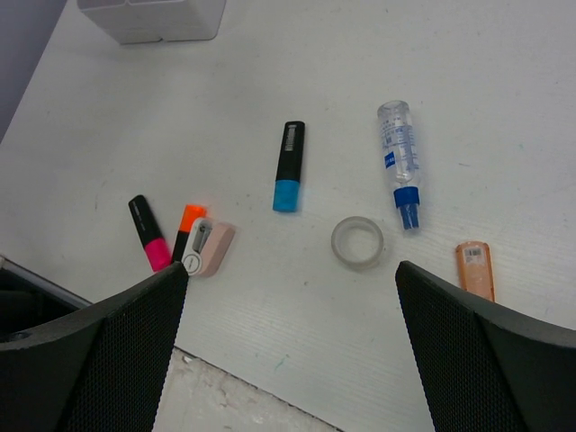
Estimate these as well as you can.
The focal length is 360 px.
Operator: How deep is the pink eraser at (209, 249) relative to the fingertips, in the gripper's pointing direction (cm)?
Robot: 14.0
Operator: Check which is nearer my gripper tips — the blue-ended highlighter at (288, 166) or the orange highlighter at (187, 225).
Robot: blue-ended highlighter
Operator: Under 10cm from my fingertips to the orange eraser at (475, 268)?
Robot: No.
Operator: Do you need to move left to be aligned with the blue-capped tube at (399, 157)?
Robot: No.
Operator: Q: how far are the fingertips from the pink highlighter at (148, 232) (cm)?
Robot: 32.6
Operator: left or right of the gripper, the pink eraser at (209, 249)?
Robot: left
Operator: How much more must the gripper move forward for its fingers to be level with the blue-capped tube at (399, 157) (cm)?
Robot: 17.7
